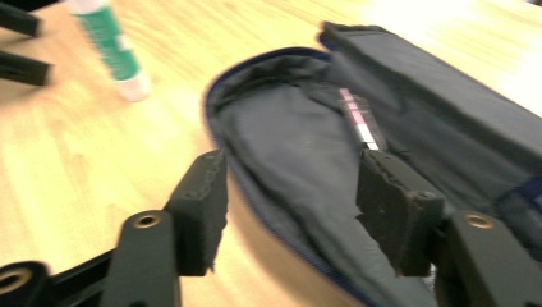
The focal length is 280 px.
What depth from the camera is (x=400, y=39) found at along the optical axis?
26.6 cm

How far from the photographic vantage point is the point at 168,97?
0.251 meters

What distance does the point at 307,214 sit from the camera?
16.8cm

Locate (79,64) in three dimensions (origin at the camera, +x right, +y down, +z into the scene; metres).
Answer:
(-0.196, -0.091, 0.284)

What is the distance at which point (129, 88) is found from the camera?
238 millimetres

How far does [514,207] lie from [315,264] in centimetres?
12.1

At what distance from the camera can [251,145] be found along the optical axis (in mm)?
196

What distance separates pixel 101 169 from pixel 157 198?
56 mm

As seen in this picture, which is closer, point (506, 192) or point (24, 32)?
point (506, 192)

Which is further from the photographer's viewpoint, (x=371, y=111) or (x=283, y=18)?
(x=283, y=18)

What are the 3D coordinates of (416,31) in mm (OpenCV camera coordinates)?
(158, -132, 299)

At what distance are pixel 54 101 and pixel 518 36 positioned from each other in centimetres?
46.4

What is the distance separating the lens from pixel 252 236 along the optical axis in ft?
0.582

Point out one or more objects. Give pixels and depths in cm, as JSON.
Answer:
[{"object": "slim pen", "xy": [359, 120], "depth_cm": 19.9}]

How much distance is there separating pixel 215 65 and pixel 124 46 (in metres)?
0.083

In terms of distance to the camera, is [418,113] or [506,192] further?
[418,113]

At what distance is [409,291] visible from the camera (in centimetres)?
14.6

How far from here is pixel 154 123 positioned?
0.235m
